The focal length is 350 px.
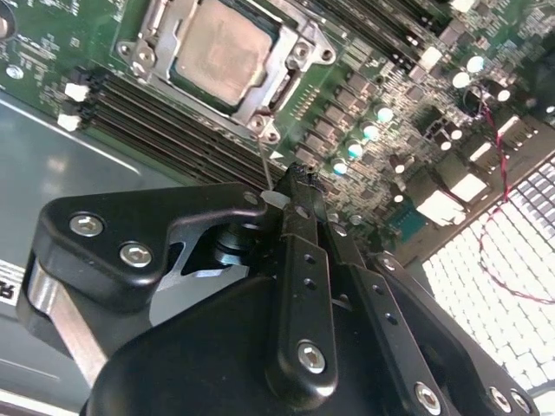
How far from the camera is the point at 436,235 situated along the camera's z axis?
0.213 meters

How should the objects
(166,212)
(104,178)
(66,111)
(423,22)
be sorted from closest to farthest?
(166,212)
(423,22)
(66,111)
(104,178)

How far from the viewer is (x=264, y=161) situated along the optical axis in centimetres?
21.7

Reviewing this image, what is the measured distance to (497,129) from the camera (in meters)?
0.187

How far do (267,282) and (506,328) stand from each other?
12.8 cm

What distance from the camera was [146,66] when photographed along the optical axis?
185 mm

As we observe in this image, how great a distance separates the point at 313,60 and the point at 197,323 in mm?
156

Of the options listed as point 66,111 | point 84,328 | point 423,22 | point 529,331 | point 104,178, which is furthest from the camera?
point 104,178

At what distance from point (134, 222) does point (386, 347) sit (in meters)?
0.061

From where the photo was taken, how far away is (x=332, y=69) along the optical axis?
7.32 inches

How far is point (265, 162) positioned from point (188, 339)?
165mm

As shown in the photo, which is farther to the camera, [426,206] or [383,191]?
[383,191]

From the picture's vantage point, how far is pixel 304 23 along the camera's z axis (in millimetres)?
173

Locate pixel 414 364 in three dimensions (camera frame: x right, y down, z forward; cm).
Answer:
(2.9, 3.3, 7.0)

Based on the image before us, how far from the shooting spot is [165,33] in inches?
6.85

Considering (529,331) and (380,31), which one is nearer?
(529,331)

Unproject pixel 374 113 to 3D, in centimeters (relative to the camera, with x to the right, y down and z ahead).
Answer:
(5.7, -5.3, 19.8)

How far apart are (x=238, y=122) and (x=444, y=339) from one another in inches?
5.98

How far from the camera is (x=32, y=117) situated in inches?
8.04

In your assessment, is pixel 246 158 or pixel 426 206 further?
pixel 246 158

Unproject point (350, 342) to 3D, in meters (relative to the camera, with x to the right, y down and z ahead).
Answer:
(0.017, 0.031, 0.078)

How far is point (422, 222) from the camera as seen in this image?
225mm

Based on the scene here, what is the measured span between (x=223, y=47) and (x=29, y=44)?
4.31 inches
